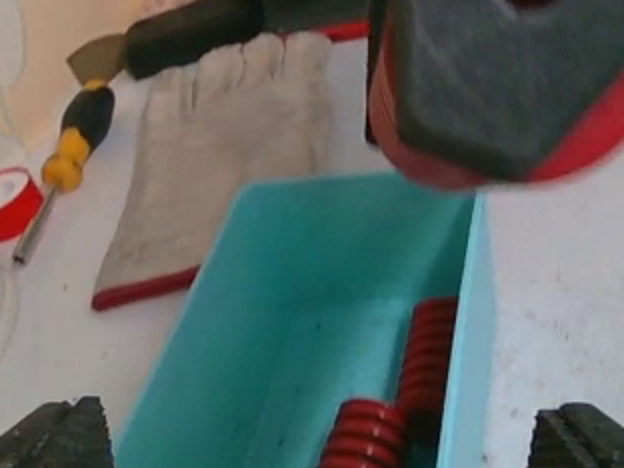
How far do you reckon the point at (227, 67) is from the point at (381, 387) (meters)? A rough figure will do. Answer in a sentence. The estimated distance from the point at (381, 387) to the point at (227, 67) is 0.31 meters.
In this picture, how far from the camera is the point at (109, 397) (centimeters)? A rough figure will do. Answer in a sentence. The point at (109, 397) has a depth from the camera of 37 centimeters.
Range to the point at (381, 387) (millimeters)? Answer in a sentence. Looking through the camera, the point at (381, 387) is about 327 millimeters away.
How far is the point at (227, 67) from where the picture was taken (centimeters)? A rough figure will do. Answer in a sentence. From the viewpoint of this photo, the point at (227, 67) is 56 centimeters away.
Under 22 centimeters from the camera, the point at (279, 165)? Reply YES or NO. NO
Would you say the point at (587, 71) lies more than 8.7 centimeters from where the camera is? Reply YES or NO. NO
